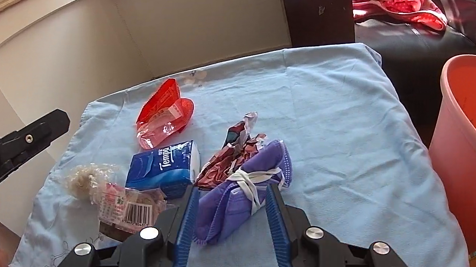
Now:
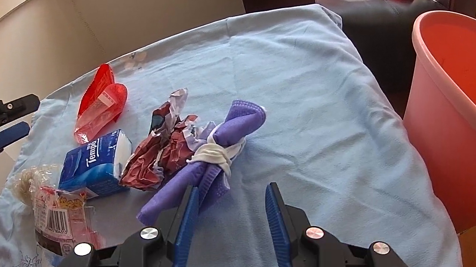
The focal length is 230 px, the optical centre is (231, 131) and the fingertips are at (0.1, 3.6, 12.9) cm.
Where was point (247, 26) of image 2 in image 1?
[301, 59]
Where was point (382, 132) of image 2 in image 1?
[412, 159]
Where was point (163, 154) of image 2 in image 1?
[237, 162]
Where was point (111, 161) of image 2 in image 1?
[187, 167]
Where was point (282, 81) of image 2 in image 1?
[334, 113]
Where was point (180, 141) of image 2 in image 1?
[253, 152]
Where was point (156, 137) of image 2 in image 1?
[231, 149]
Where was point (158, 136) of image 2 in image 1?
[233, 148]
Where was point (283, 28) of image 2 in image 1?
[333, 64]
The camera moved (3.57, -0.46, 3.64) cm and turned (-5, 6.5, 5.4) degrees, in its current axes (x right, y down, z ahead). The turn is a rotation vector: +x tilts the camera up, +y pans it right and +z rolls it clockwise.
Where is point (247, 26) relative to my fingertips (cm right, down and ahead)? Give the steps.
Match in image 1: (301, 59)
Lens distortion: too large to triangulate
Depth ≈ 28.0 cm
Right of the camera ≈ 2.1 cm
Down from the camera ≈ -13.9 cm
Offset = (right, down, depth) - fingertips = (2.1, -13.9, 28.0) - (0.1, 3.6, 12.9) = (2.0, -17.5, 15.1) cm
Is that point where the fingertips would close? no
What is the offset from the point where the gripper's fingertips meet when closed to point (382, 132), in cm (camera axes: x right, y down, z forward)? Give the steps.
Match in image 1: (412, 159)
Lens distortion: too large to triangulate
Depth ≈ 13.2 cm
Right of the camera ≈ 10.3 cm
Down from the camera ≈ 0.0 cm
Offset = (right, down, depth) - fingertips = (10.3, 0.0, 13.2) - (0.1, 3.6, 12.9) = (10.2, -3.6, 0.3) cm
Is that point where the fingertips would close? no
